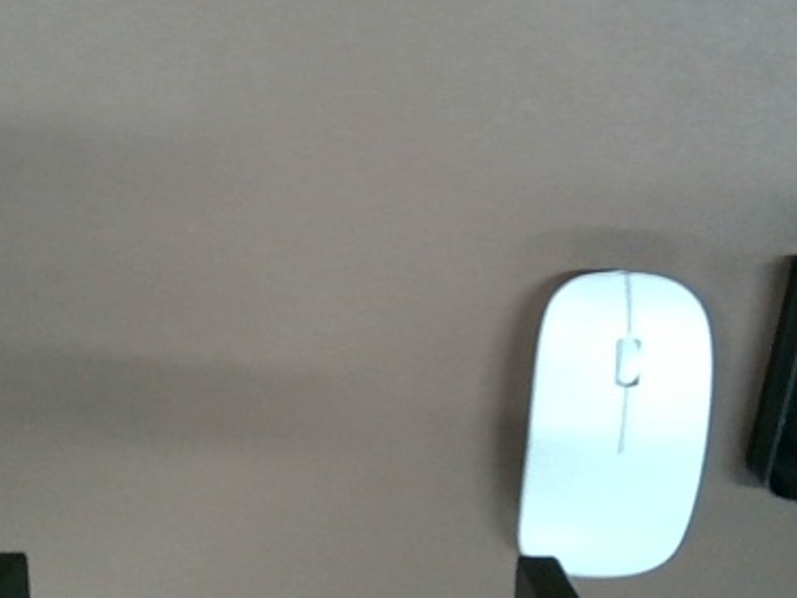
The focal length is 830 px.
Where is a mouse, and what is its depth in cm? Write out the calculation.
Location: (619, 426)
Edge pixels: (529, 416), (707, 433)
Size in pixels = √((707 − 529)² + (433 − 416)²) = 179 px
True size ≈ 5.6 cm
Distance = focal length × true size / size in pixels = 830 × 5.6 / 179 = 26.0 cm
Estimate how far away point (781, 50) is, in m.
0.25
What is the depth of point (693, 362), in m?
0.26
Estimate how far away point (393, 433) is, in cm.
29.4
